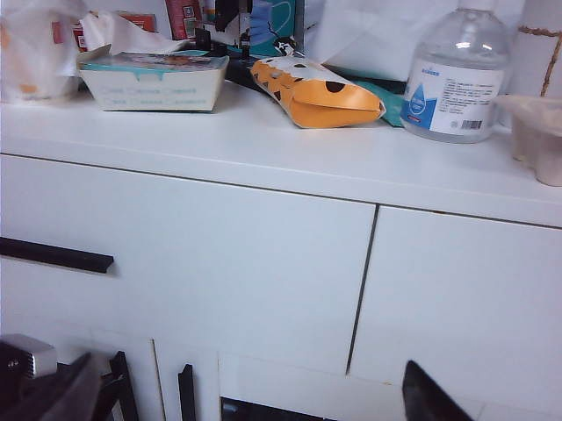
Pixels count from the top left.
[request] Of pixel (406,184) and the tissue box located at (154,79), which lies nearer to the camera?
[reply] pixel (406,184)
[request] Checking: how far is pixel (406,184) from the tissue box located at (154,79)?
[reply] approx. 0.247 m
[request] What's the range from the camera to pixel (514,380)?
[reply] approx. 0.353 m
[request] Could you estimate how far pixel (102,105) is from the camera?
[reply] approx. 0.385 m
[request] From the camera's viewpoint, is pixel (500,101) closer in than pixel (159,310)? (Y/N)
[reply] Y
